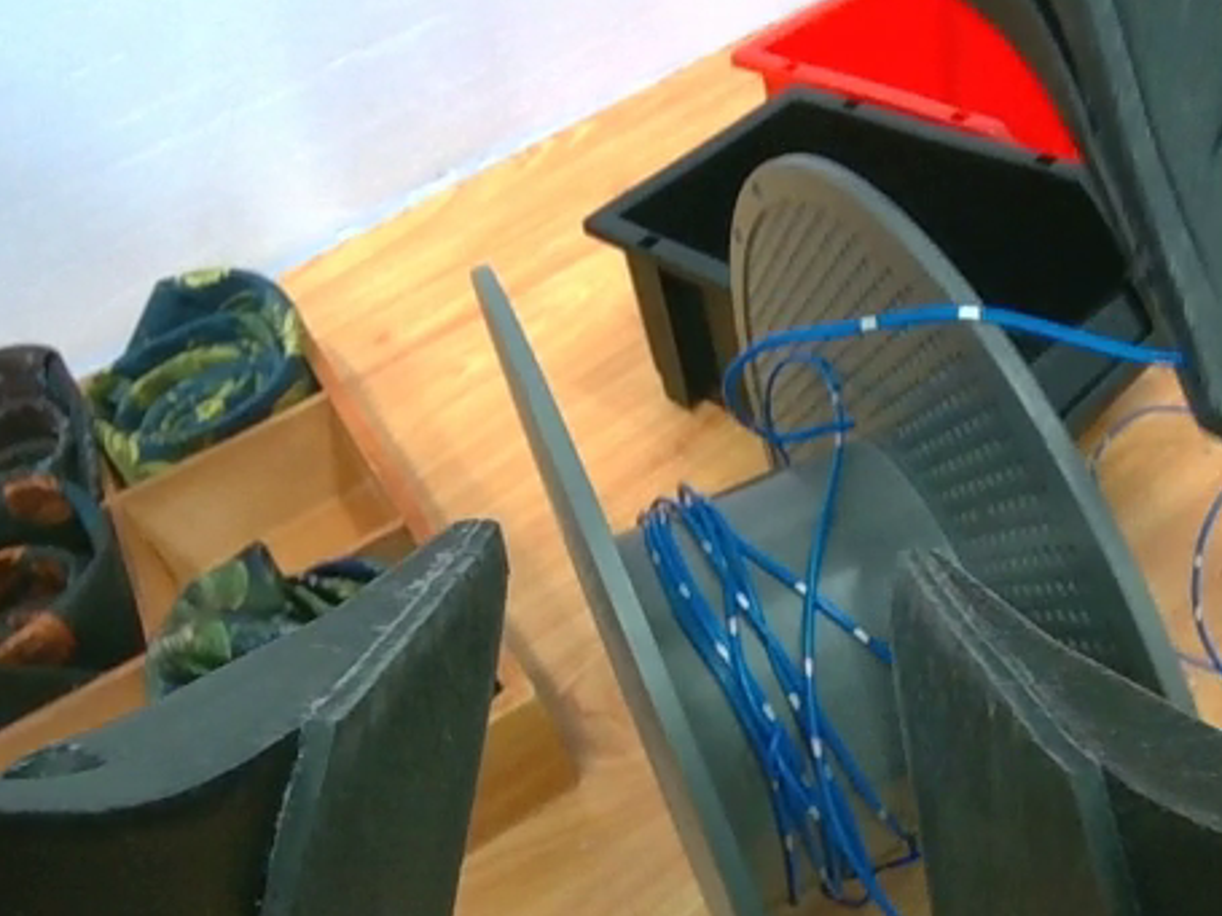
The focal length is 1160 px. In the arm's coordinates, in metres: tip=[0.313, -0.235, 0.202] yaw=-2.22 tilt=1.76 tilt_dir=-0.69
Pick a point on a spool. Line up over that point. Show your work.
Spool: pixel (970, 487)
Going straight down, the gripper lands: below the image
Gap right in the image ≈ 0.038 m
Gap up in the image ≈ 0.034 m
Image right, in the arm's axes = (cos(yaw), sin(yaw)) = (cos(-2.22), sin(-2.22)) = (-0.605, -0.797)
Image up, in the arm's axes = (-sin(yaw), cos(yaw)) = (0.797, -0.605)
Move = gap right × image right + gap up × image up = 0.038 × (-0.605, -0.797) + 0.034 × (0.797, -0.605) = (0.004, -0.051) m
Target = tip + move = (0.313, -0.235) + (0.004, -0.051) = (0.317, -0.286) m
Distance to move = √(0.004² + (-0.051)²) = 0.051 m
Lined up already (within 0.02 m)? 0.051 ≥ 0.02, so no
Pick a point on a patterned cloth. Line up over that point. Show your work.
Patterned cloth: pixel (210, 366)
Going straight down, the gripper lands: below the image
Gap right in the image ≈ -0.236 m
Gap up in the image ≈ 0.276 m
Image right, in the arm's axes = (cos(yaw), sin(yaw)) = (cos(-2.22), sin(-2.22)) = (-0.605, -0.797)
Image up, in the arm's axes = (-sin(yaw), cos(yaw)) = (0.797, -0.605)
Move = gap right × image right + gap up × image up = -0.236 × (-0.605, -0.797) + 0.276 × (0.797, -0.605) = (0.363, 0.021) m
Target = tip + move = (0.313, -0.235) + (0.363, 0.021) = (0.676, -0.214) m
Distance to move = √(0.363² + 0.021²) = 0.364 m
Lined up already (within 0.02 m)? 0.364 ≥ 0.02, so no
